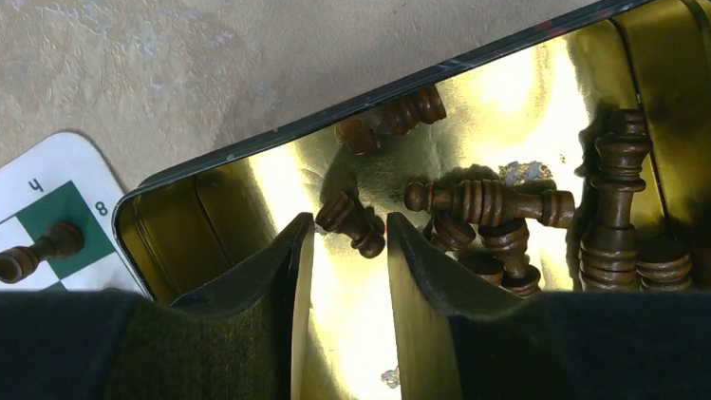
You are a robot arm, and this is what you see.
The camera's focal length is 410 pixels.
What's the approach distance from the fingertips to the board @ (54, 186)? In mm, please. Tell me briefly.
The axial distance from the jaws to the board @ (54, 186) is 30 mm.
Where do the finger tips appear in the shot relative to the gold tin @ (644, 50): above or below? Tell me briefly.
In the shot, the finger tips are below the gold tin @ (644, 50).
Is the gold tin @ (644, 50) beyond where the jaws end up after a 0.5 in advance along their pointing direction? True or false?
true
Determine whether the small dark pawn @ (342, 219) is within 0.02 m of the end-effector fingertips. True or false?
true
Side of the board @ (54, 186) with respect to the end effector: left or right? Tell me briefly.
In the photo, the board @ (54, 186) is found to the left of the gripper.
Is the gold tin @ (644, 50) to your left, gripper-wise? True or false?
false
